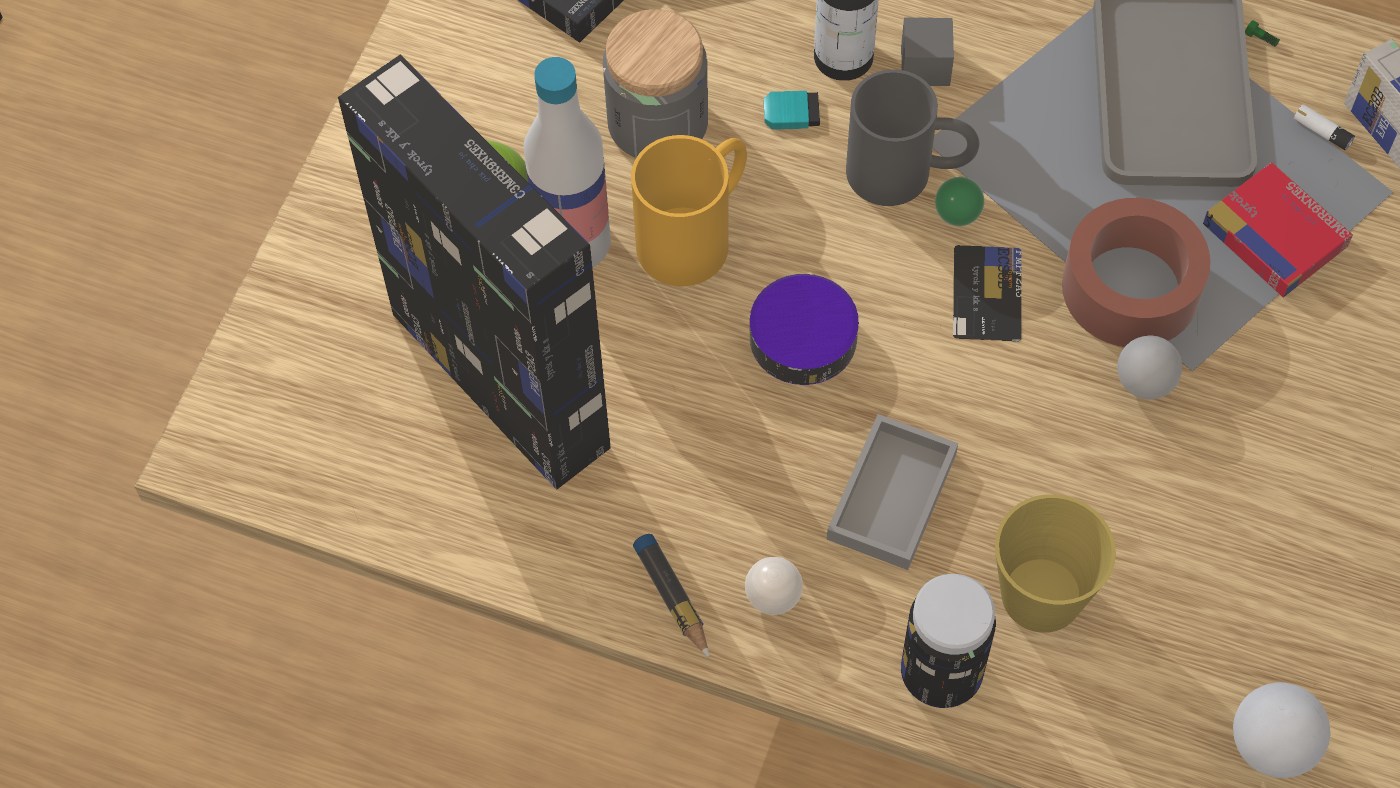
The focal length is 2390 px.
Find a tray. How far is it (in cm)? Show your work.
Location: (892, 491)
Edges: (851, 474), (933, 508)
Size in pixels = √((933 - 851)² + (508 - 474)²) = 89 px
True size ≈ 7.0 cm
Depth = focal length × true size / size in pixels = 2390 × 7.0 / 89 = 188.0 cm
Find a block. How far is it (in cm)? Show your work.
Location: (928, 49)
Edges: (926, 81), (928, 18)
Size in pixels = √((928 - 926)² + (81 - 18)²) = 63 px
True size ≈ 5.2 cm
Depth = focal length × true size / size in pixels = 2390 × 5.2 / 63 = 197.3 cm
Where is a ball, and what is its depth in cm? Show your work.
Location: (773, 585)
Edges: (745, 586), (802, 586)
Size in pixels = 802 - 745 = 57 px
True size ≈ 4.2 cm
Depth = focal length × true size / size in pixels = 2390 × 4.2 / 57 = 176.1 cm
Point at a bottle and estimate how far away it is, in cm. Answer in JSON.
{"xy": [568, 156], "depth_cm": 178.9}
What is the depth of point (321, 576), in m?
2.506
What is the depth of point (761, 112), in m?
1.994
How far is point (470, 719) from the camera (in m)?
2.430
